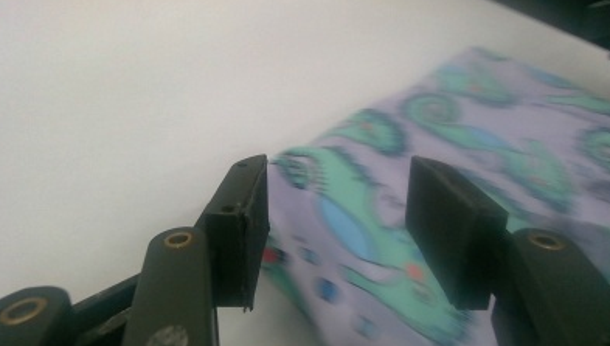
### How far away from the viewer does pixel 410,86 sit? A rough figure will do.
~27 centimeters

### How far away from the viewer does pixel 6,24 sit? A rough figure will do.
~26 centimeters

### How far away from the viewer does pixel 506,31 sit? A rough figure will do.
~38 centimeters

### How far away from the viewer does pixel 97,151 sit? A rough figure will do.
~19 centimeters

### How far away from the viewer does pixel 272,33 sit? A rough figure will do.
~30 centimeters

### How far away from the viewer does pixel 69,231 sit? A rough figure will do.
~15 centimeters

